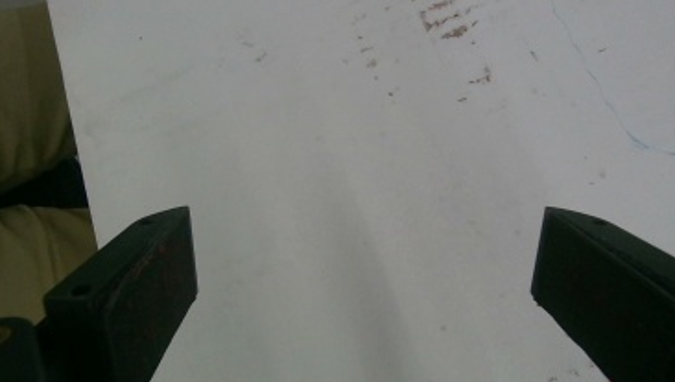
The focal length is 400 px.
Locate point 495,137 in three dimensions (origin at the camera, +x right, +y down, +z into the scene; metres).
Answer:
(0.088, -0.030, 0.228)

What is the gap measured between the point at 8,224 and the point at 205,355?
0.27 meters

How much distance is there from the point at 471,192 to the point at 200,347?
0.546 ft

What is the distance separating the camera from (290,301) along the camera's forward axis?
20.9 cm

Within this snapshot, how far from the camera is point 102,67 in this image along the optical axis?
0.812 feet

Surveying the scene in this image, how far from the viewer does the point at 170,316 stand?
0.08 metres

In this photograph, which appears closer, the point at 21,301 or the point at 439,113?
the point at 439,113

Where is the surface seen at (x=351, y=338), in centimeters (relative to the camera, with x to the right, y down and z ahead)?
(0.7, 7.6, 20.3)

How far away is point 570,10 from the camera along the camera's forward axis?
0.811 feet

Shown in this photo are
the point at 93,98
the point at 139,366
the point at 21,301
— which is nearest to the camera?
the point at 139,366

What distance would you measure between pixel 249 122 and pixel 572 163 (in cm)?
18.3

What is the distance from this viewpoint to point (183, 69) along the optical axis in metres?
0.25

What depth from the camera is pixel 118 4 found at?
259 millimetres

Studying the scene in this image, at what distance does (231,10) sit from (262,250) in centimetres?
15.4

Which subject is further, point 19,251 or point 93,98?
point 19,251

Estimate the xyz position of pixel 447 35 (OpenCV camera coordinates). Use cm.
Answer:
(6.6, -9.3, 24.5)

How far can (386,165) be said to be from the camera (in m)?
0.23

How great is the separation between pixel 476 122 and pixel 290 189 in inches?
4.41

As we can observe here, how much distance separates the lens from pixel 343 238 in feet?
0.71

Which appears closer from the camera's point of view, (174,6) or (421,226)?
(421,226)

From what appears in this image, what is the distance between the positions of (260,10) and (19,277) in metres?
0.29

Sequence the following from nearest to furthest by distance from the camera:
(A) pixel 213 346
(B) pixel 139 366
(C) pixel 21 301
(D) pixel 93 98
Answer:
(B) pixel 139 366 < (A) pixel 213 346 < (D) pixel 93 98 < (C) pixel 21 301

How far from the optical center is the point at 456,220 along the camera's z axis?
21.7 cm
